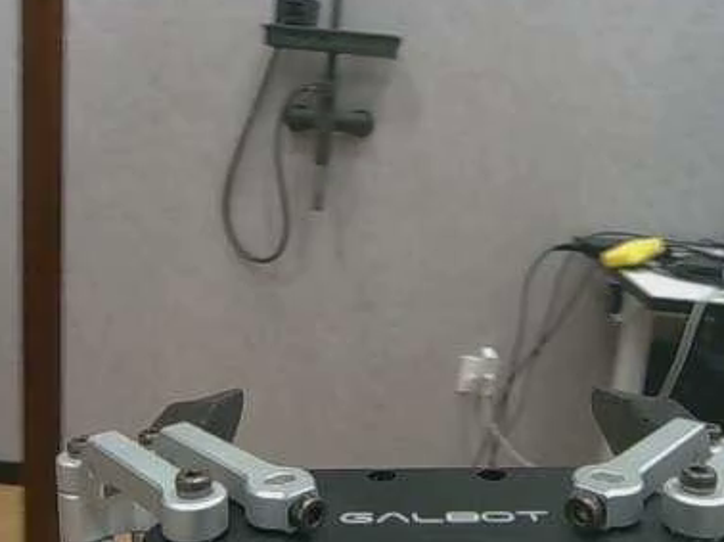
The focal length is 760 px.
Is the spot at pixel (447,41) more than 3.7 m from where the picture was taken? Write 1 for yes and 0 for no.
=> 0
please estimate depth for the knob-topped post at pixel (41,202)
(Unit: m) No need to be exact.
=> 0.88 m.
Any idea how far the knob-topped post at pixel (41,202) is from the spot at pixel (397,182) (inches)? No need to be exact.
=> 35 in.
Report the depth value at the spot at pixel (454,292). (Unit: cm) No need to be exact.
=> 170 cm.
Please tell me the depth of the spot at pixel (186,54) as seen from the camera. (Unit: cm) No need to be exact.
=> 161 cm.
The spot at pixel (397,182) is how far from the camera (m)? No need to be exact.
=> 1.65 m.
